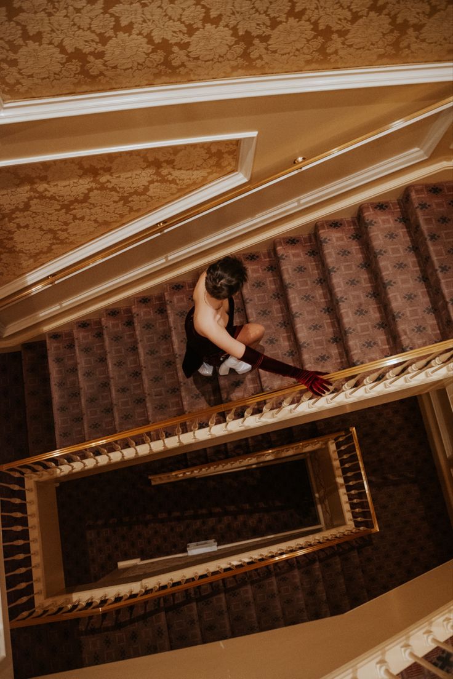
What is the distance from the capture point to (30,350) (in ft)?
16.8

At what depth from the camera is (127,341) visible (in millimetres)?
4727

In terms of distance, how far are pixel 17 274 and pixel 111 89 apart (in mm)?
1980

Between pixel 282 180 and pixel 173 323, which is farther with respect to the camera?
pixel 173 323

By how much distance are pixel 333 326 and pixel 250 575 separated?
359 cm

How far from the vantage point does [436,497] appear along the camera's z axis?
633 cm

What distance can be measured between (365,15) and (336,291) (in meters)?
2.21

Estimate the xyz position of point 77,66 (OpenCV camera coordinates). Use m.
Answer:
(-0.72, -1.33, 2.29)

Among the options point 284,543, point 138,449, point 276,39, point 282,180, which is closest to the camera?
point 276,39

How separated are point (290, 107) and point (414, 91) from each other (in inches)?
30.9

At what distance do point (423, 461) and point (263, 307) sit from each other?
3.61 meters

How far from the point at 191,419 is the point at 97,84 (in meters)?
2.20

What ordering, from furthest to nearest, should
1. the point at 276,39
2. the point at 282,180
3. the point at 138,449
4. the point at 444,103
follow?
the point at 138,449
the point at 282,180
the point at 444,103
the point at 276,39

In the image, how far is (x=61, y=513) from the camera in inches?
220

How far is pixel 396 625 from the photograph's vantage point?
343cm

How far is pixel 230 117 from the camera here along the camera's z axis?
2.80 m

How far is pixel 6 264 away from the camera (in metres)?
3.73

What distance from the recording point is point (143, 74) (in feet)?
7.96

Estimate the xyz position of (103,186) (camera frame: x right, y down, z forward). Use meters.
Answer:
(-0.84, -1.05, 3.21)

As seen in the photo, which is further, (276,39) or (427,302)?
(427,302)

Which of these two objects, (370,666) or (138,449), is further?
(138,449)

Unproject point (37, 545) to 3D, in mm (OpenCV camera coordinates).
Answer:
(-1840, 2008, 4598)

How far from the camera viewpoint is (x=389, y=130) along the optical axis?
3.07 m
